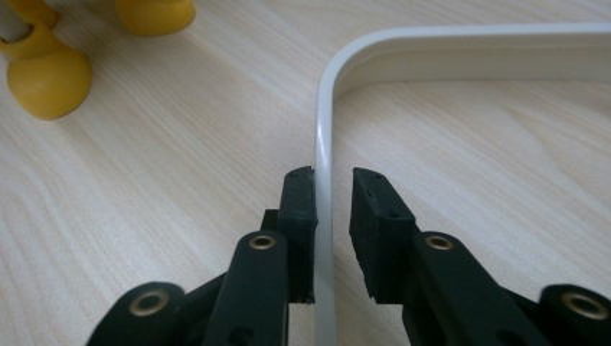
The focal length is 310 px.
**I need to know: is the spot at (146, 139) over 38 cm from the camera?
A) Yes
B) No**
B)

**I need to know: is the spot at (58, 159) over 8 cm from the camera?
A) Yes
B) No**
A)

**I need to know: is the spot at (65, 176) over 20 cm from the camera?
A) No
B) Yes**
A)

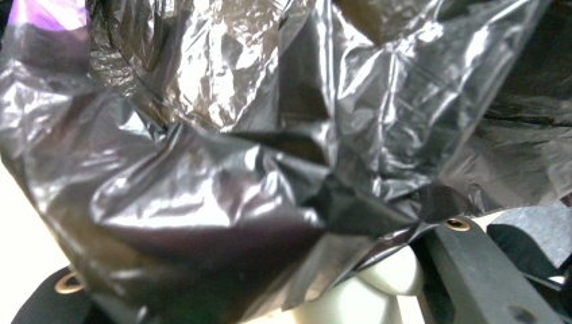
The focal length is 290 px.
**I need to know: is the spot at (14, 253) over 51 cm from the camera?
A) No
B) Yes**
A)

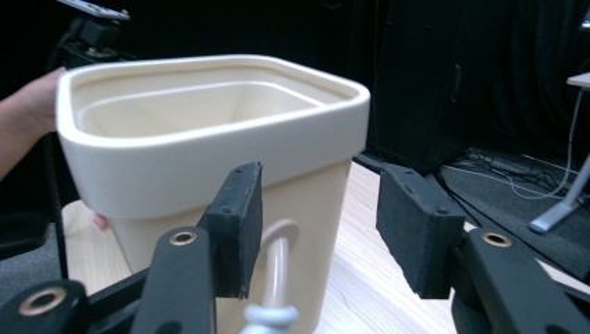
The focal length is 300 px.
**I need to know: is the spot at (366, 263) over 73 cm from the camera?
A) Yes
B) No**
B)

